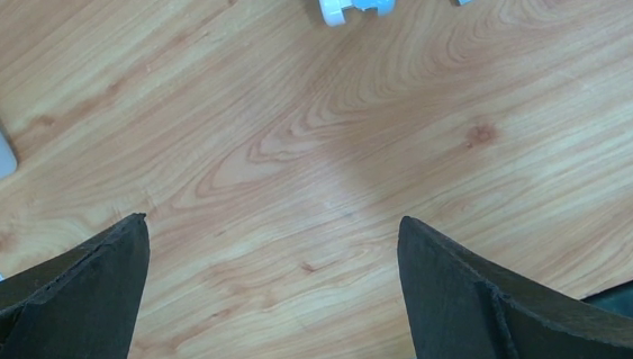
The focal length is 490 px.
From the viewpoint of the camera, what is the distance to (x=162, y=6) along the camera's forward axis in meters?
0.28

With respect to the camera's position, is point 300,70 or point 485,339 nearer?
point 485,339

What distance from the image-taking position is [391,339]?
32.2 cm

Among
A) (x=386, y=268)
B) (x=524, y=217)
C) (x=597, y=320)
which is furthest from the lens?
(x=386, y=268)

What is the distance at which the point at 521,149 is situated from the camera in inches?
10.89

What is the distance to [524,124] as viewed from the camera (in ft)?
0.89

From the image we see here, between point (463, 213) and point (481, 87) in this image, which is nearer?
point (481, 87)

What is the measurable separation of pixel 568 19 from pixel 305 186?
0.543ft

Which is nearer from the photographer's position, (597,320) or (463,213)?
(597,320)

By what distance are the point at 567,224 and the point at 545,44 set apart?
0.333 feet

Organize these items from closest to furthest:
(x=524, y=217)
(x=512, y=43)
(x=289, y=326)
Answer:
(x=512, y=43) < (x=524, y=217) < (x=289, y=326)

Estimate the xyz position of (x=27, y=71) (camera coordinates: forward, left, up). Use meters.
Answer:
(0.298, 0.188, 0.070)

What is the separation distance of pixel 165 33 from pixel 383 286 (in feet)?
0.67

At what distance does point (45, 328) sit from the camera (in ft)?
0.26

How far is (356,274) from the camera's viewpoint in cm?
31.1

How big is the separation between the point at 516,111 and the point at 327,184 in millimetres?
112

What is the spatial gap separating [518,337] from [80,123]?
29.9 centimetres

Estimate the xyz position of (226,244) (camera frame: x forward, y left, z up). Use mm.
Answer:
(317, 60, -43)

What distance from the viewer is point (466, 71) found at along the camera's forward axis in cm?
26.8

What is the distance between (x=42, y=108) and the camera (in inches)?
12.00

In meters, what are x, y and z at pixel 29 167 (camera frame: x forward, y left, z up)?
(0.319, 0.198, 0.008)

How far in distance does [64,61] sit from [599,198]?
0.33 meters

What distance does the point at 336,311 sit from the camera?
32.1 centimetres
